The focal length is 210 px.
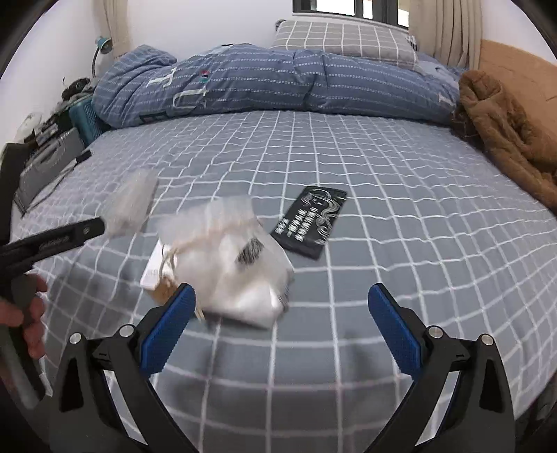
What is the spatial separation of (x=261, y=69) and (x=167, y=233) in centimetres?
64.3

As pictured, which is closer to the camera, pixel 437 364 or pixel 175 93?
pixel 437 364

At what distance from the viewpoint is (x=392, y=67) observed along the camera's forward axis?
0.534m

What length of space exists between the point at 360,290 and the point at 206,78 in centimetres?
75.9

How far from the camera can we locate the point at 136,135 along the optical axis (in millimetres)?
618

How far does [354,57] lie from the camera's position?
1.803 ft

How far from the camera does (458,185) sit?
1.022ft

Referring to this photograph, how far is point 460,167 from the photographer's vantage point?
0.382 metres

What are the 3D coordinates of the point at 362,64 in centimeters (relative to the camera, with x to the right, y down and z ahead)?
(26.3, -53.9, 52.6)

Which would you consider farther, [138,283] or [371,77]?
[371,77]

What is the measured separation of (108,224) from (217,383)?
0.882ft

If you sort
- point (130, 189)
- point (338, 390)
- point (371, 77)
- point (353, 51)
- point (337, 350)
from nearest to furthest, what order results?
point (338, 390)
point (337, 350)
point (130, 189)
point (371, 77)
point (353, 51)

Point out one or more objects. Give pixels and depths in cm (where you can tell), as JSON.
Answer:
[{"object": "white card", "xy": [153, 268], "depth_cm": 16.6}, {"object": "folded blue striped duvet", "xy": [272, 79], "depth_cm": 55.6}, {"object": "black printed packet", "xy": [310, 222], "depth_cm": 24.3}, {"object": "brown blanket", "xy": [504, 129]}, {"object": "checked pillow", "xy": [345, 39]}, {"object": "barcode label", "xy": [250, 251], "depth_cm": 15.8}]

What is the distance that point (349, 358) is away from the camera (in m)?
0.139

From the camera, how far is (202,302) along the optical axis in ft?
0.470

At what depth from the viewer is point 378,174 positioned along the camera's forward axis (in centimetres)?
33.8

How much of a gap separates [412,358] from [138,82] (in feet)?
3.689

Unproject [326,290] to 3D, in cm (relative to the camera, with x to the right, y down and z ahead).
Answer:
(4.0, 5.8, 18.9)
